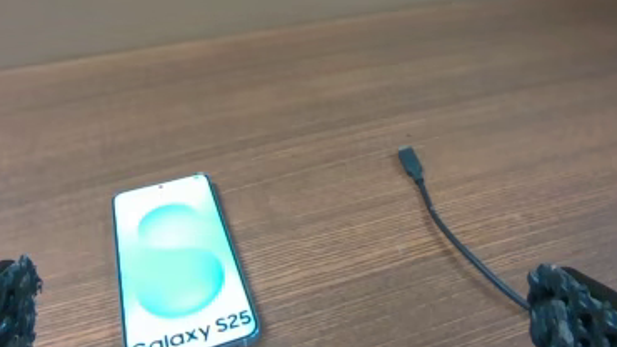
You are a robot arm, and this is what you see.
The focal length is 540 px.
the phone left/right of gripper: left
TCP to the phone along tool axis (cm): 14
